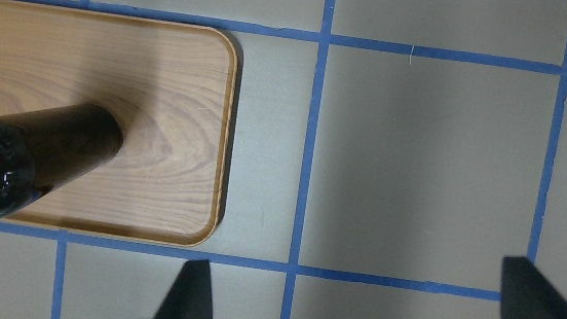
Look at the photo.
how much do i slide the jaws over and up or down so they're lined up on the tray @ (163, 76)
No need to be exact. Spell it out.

left one hundred sixty-six millimetres, up forty-five millimetres

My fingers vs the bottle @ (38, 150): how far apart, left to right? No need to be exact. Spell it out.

left two hundred eighteen millimetres

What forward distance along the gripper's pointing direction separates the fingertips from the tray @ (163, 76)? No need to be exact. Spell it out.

three hundred twenty-four millimetres

